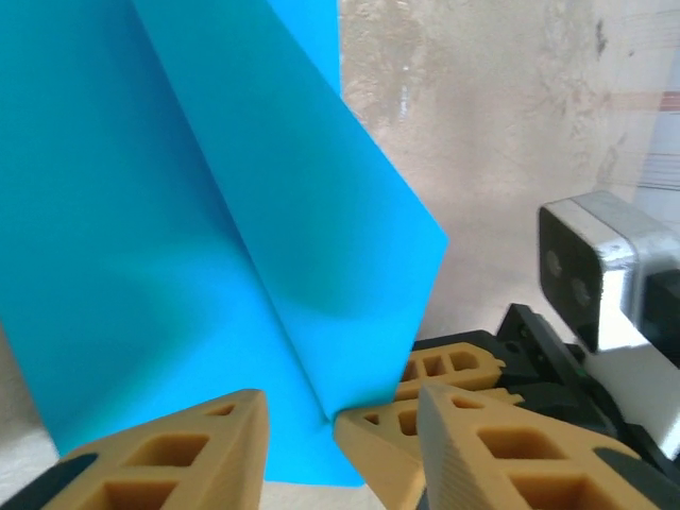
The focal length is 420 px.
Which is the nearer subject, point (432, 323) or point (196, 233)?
point (196, 233)

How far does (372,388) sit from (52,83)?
0.120m

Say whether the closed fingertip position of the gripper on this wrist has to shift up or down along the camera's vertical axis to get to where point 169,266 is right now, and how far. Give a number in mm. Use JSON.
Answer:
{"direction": "up", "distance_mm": 31}

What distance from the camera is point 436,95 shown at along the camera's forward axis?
6.59 inches

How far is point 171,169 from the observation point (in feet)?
0.316

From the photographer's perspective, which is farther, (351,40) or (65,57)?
(351,40)

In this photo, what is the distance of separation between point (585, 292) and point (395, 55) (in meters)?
0.101

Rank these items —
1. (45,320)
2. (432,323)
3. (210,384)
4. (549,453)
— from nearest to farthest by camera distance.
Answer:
1. (549,453)
2. (45,320)
3. (210,384)
4. (432,323)

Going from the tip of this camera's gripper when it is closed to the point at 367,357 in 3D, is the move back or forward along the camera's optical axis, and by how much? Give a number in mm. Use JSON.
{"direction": "forward", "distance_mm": 36}

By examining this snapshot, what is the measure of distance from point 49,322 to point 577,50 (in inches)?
12.72

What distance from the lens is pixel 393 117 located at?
0.151 metres

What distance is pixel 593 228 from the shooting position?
0.126m

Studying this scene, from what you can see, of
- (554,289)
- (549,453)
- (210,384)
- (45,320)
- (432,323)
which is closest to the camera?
(549,453)

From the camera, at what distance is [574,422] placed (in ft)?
0.443

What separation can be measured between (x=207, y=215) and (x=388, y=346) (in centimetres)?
6.6

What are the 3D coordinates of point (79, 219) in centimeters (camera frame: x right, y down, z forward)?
(-5.3, -0.7, 8.5)

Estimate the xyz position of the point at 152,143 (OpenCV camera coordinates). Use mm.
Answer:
(-41, -24, 92)

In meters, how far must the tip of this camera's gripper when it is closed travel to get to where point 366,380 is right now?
0.045

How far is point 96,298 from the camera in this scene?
0.091 m

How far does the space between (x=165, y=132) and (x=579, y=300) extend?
13.4cm

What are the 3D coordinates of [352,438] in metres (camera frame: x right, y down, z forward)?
(0.006, 0.065, 0.145)

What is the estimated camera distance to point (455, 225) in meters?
0.205

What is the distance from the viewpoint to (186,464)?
7.4cm

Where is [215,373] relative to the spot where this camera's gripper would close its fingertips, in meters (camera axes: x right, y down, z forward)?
(-0.035, 0.000, 0.024)

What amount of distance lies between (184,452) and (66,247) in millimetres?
48

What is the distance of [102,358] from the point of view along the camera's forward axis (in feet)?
0.311

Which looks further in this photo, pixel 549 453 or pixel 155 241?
pixel 155 241
